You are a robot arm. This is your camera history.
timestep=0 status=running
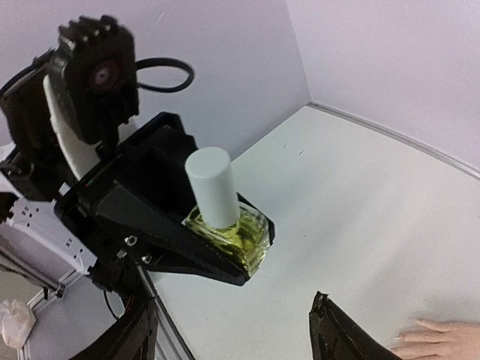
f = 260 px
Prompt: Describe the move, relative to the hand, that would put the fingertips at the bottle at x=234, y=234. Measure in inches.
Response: 0.1 left, 0.8 up, 0.9 forward

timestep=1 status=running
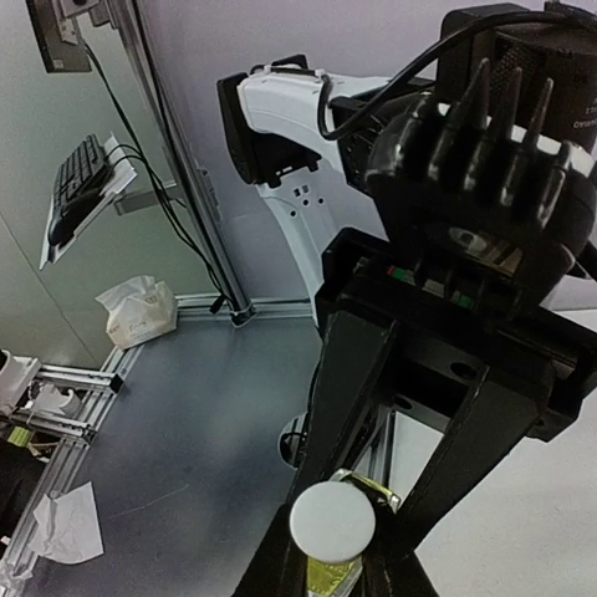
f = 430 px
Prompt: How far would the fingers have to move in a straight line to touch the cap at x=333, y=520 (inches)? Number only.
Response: 0.5

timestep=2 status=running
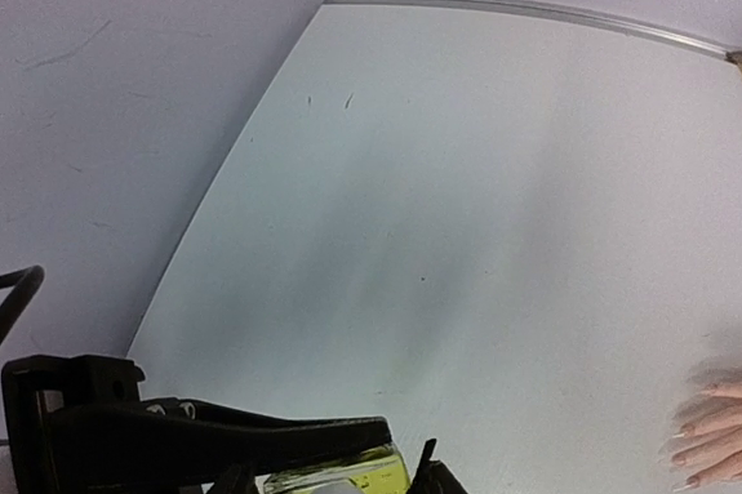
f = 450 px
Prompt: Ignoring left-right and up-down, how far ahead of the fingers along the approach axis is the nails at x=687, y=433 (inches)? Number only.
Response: 4.0

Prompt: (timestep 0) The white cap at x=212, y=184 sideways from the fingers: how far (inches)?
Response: 0.4 left

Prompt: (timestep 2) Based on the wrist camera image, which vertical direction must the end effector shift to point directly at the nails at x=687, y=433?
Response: down

